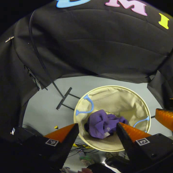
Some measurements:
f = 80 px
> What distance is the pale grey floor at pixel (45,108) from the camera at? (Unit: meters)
0.904
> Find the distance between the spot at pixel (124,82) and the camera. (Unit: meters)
1.079
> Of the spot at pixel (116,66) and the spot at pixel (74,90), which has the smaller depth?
spot at pixel (116,66)
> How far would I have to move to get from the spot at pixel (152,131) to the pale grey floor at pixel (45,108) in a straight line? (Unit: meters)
1.603
